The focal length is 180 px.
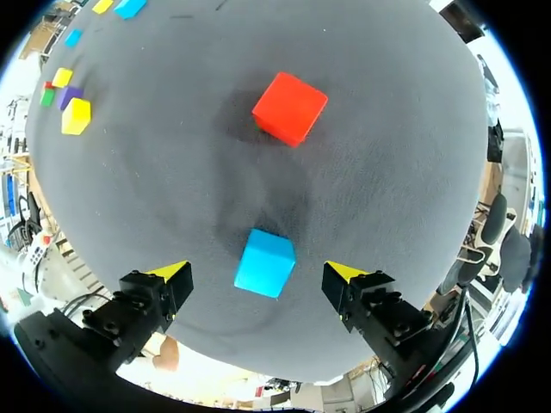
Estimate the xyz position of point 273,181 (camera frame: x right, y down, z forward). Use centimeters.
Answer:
(0.6, -1.3, 12.0)

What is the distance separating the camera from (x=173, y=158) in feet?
0.401

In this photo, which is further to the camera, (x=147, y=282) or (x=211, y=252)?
(x=211, y=252)

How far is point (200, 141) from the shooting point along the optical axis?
0.390 feet

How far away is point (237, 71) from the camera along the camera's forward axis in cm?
10.7

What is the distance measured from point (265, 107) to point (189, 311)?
0.190m

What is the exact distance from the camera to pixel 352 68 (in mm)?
100

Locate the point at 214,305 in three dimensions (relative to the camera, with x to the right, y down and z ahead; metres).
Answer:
(-0.045, 0.097, 0.144)

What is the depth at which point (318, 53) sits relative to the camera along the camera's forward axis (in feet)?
0.327

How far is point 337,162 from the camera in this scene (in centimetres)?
11.5

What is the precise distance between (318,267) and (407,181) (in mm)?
101

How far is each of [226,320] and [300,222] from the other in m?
0.122

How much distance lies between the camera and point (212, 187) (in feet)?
0.407

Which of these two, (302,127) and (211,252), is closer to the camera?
(302,127)

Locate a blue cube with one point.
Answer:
(265, 261)

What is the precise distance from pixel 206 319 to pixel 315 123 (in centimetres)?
20.1

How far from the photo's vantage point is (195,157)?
0.397 ft

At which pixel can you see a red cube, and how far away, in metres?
(290, 108), 0.082 metres

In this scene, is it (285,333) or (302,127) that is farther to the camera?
(285,333)
